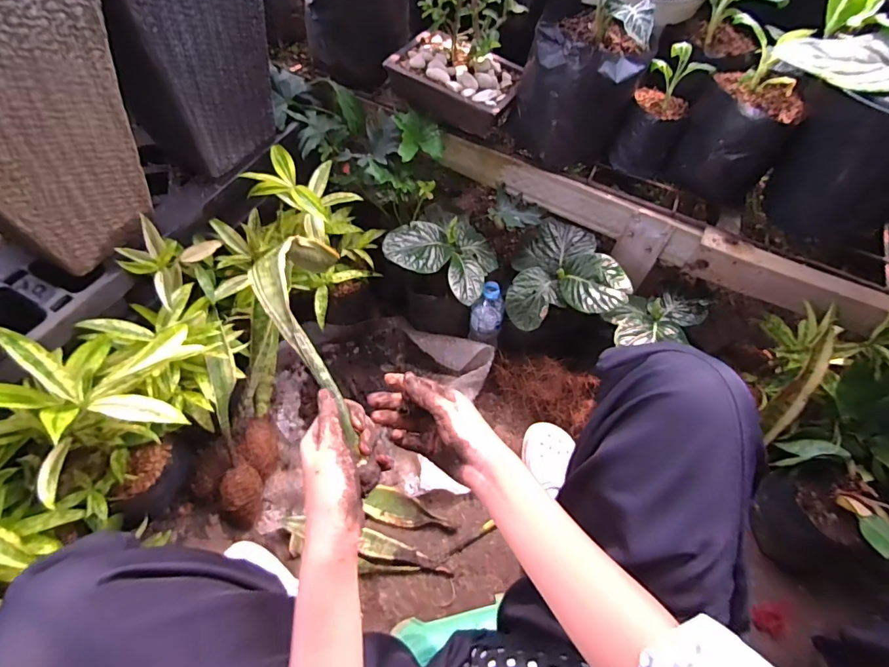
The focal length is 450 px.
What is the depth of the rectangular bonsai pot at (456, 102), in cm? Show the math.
Endpoints: (387, 57), (509, 108)
True size ~ 24.9 cm
Size in pixels = sqrt((509 - 387)**2 + (108 - 57)**2) = 132 px
Distance = focal length * true size / size in pixels = 450 * 24.9 / 132 = 84.9 cm
